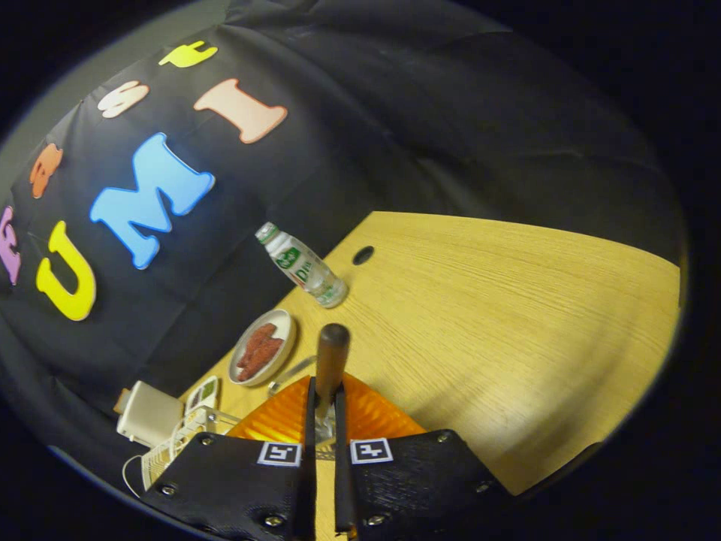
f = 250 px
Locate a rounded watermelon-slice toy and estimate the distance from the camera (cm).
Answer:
I can't tell, because I don't see any rounded watermelon-slice toy.
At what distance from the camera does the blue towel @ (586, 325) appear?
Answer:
I can't answer that: there isn't a blue towel in the photo.
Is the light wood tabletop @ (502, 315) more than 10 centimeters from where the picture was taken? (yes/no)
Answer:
Yes
